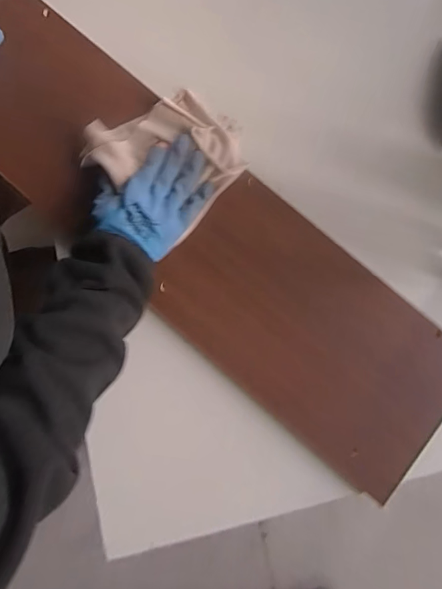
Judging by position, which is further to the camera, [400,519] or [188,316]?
[400,519]

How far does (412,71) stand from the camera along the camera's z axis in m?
0.518

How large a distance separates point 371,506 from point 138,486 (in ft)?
4.068

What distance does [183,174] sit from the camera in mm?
496

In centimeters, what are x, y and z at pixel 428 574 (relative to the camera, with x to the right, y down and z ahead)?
(66.9, 82.3, 156.8)

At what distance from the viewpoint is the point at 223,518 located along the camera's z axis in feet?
2.016

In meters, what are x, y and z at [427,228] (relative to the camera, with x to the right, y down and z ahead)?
(0.279, -0.095, 0.530)

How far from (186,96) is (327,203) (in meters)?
0.243

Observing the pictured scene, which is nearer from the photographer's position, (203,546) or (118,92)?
(118,92)

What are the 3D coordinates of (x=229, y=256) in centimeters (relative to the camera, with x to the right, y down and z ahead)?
(1.3, -5.9, 54.1)

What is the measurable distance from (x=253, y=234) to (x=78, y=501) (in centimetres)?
143.3

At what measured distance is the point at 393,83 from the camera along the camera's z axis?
536 millimetres

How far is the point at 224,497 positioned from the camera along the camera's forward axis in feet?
2.020

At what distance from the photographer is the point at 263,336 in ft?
1.774

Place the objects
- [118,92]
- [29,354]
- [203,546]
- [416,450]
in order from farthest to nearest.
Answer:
[203,546] → [416,450] → [118,92] → [29,354]

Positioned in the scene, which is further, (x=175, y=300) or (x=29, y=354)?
(x=175, y=300)

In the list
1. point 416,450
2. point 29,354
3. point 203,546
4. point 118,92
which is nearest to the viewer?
point 29,354

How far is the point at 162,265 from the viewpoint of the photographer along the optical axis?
544 millimetres

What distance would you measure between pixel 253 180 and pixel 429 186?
24.1 cm

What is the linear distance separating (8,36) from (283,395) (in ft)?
1.941

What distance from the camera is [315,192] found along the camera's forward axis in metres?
0.542

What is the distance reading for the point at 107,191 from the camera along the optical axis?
1.630ft

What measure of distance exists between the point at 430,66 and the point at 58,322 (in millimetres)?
570
